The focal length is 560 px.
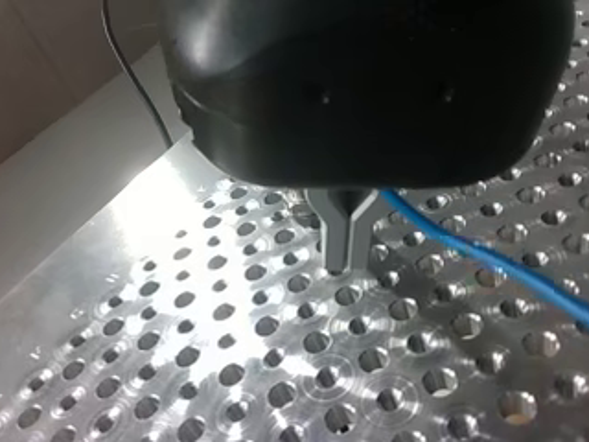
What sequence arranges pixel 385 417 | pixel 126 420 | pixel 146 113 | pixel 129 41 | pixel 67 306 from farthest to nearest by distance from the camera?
pixel 129 41, pixel 146 113, pixel 67 306, pixel 126 420, pixel 385 417

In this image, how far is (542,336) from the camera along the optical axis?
0.489ft

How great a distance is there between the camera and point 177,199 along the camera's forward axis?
0.868ft

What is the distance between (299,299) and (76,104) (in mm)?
2646

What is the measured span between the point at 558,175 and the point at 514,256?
0.042 metres

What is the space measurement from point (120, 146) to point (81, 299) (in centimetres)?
196.6

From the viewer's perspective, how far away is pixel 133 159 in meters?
1.968

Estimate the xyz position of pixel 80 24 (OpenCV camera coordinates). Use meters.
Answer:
(-0.954, -0.871, 2.543)

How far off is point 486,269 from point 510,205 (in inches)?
1.20

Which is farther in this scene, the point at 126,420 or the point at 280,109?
the point at 126,420

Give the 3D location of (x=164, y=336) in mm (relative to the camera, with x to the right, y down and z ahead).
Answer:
(-45, 40, 195)

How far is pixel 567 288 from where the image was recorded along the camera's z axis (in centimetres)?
15.8

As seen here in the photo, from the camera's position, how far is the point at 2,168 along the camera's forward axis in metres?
2.278

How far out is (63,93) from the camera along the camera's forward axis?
2525 mm

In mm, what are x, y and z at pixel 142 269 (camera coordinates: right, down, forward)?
(-62, 20, 230)

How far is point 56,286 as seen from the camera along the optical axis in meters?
0.241

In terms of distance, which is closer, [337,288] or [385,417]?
[385,417]

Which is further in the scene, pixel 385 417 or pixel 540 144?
pixel 540 144

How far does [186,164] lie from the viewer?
289 mm

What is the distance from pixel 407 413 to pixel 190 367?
73 millimetres

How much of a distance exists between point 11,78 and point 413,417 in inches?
101.44

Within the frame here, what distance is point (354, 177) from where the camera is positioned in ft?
0.287

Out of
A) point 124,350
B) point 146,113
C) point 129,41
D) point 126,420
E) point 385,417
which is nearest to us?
point 385,417
